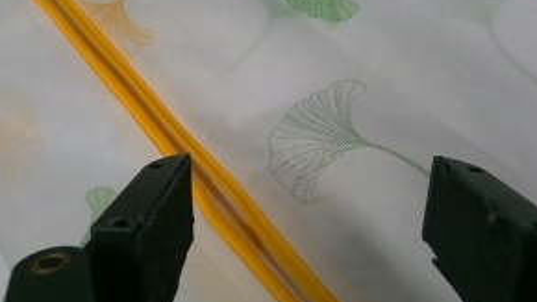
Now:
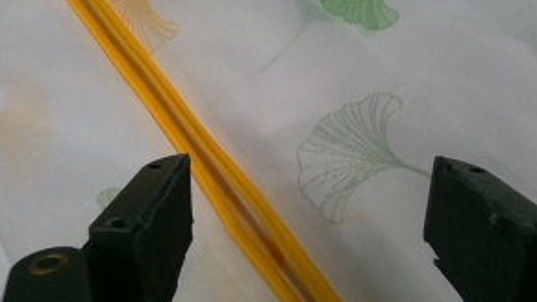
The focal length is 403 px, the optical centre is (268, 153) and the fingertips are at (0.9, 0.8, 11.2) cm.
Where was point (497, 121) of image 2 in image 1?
[455, 97]
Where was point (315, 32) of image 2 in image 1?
[282, 28]
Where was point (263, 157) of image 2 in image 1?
[237, 147]
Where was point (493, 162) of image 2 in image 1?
[454, 137]
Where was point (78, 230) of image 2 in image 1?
[70, 230]
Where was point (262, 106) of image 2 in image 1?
[234, 100]
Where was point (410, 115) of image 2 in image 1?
[373, 98]
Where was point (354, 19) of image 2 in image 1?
[317, 13]
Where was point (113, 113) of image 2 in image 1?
[97, 118]
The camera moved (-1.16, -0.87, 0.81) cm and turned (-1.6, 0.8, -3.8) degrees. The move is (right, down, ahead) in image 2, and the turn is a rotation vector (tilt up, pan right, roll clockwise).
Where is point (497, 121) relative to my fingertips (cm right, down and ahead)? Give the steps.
Match in image 1: (455, 97)
Lens distortion: small
With the camera's turn undone = (455, 97) rotated by (1.6, -0.8, 3.8) degrees = (453, 98)
Disparity in x = 453 − 497 = -44 px
Pixels from centre = 453 − 268 = 185 px
Depth = (focal length × move right − pixels from centre × move ahead) ÷ disparity = (403 × (-1.16) − 185 × 0.81) ÷ (-44) = (-467.48 − 149.85) ÷ (-44) = -617.33 ÷ (-44) = 14.0 cm
Right of the camera = (x − centre x) × depth ÷ focal length = (497 − 268) × 14.0 ÷ 403 = 8.0 cm
Down from the camera = (y − centre y) × depth ÷ focal length = (121 − 153) × 14.0 ÷ 403 = -1.1 cm
Offset = (right, down, depth) − fingertips = (8.0, -1.1, 14.0) − (0.9, 0.8, 11.2) = (7.1, -1.9, 2.8) cm
Would the fingertips close on that exact spot? no
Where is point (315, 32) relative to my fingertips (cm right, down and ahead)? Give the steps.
Match in image 1: (282, 28)
Lens distortion: small
With the camera's turn undone = (282, 28) rotated by (1.6, -0.8, 3.8) degrees = (285, 17)
Disparity in x = 285 − 315 = -30 px
Pixels from centre = 285 − 268 = 17 px
Depth = (focal length × move right − pixels from centre × move ahead) ÷ disparity = (403 × (-1.16) − 17 × 0.81) ÷ (-30) = (-467.48 − 13.77) ÷ (-30) = -481.25 ÷ (-30) = 16.0 cm
Right of the camera = (x − centre x) × depth ÷ focal length = (315 − 268) × 16.0 ÷ 403 = 1.9 cm
Down from the camera = (y − centre y) × depth ÷ focal length = (32 − 153) × 16.0 ÷ 403 = -4.8 cm
Offset = (right, down, depth) − fingertips = (1.9, -4.8, 16.0) − (0.9, 0.8, 11.2) = (1.0, -5.6, 4.8) cm
Would the fingertips close on that exact spot? no
